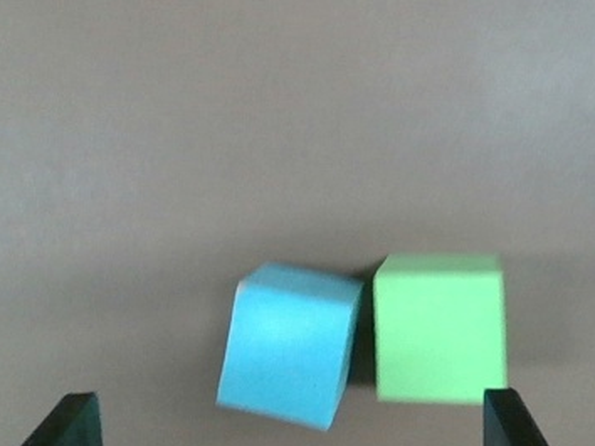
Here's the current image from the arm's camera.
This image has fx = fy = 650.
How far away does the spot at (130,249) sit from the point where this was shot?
Estimated at 0.400 m.

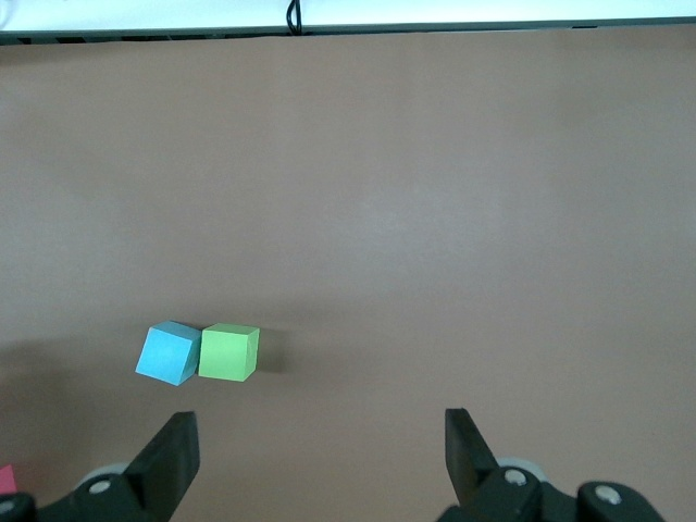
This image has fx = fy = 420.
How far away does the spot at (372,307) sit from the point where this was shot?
Estimated at 0.595 m.

